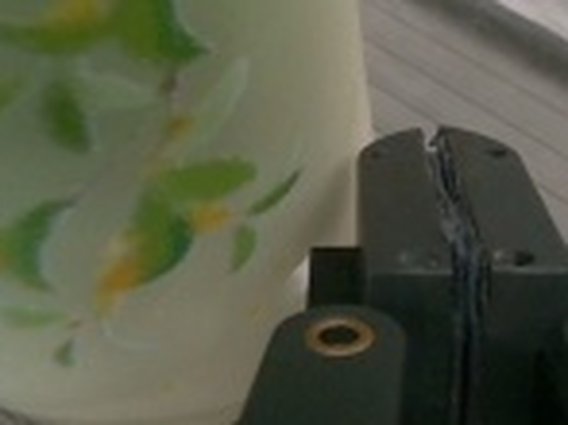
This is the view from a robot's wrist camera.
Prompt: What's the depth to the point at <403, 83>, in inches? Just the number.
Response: 8.3

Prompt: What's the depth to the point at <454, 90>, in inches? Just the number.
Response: 8.2

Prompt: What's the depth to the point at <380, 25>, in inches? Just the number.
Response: 8.7

